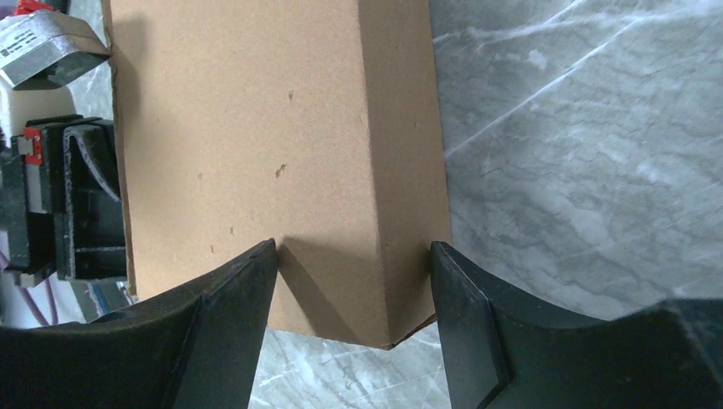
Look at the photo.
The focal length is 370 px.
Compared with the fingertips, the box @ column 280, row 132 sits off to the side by 2.9 centimeters left.
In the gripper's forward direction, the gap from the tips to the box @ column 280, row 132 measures 3.3 centimeters.
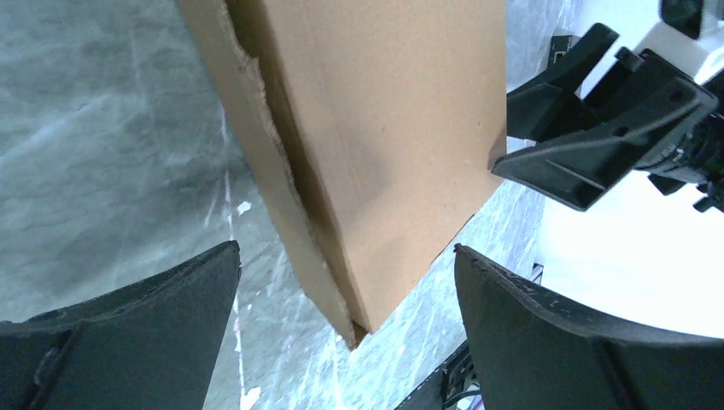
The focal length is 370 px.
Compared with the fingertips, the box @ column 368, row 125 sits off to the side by 0.9 centimeters right.
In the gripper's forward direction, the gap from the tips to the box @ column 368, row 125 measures 4.5 centimeters.
